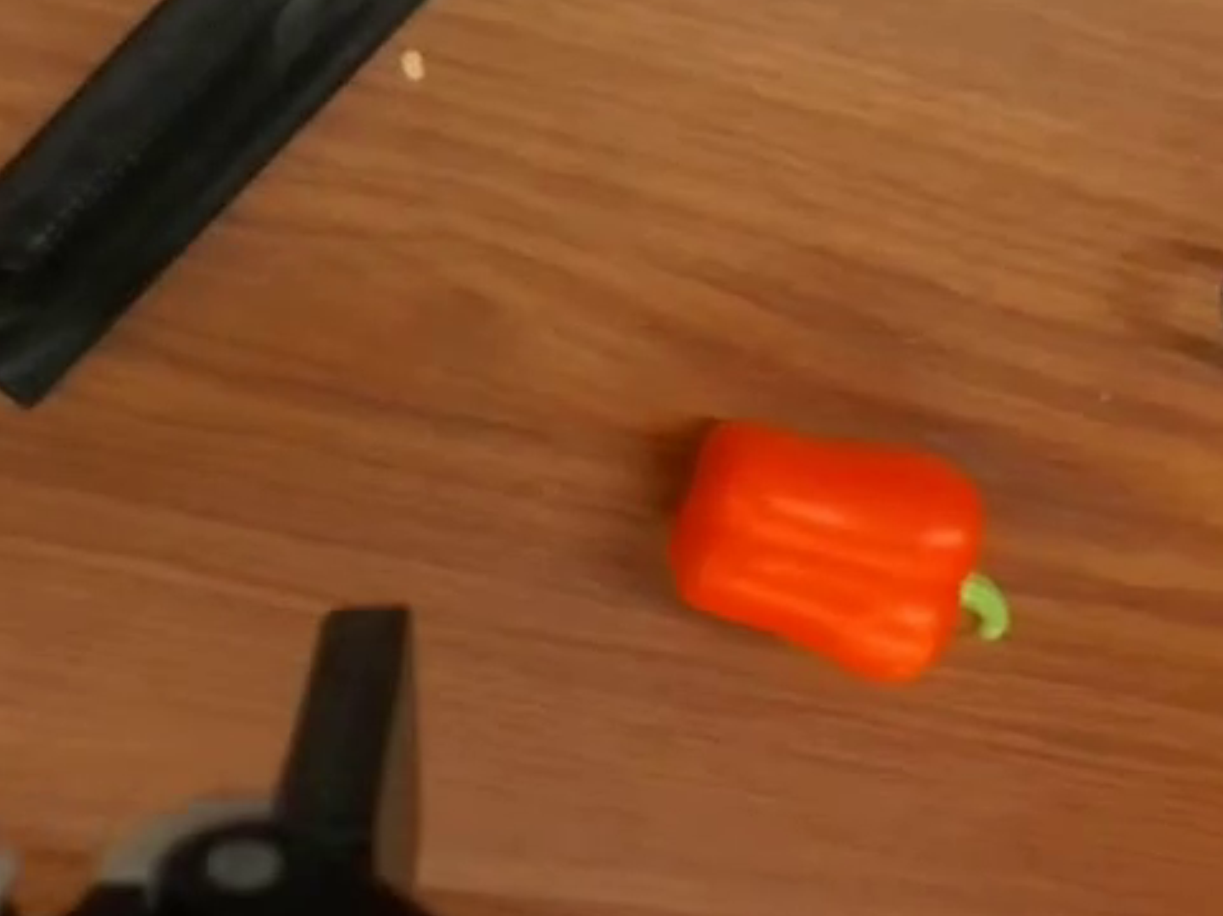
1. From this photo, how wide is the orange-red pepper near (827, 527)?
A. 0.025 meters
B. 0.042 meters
B
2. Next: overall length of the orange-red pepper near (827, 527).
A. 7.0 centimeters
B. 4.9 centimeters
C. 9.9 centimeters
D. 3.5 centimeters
A
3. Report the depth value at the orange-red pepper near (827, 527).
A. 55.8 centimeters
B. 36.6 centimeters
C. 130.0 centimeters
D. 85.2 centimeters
B
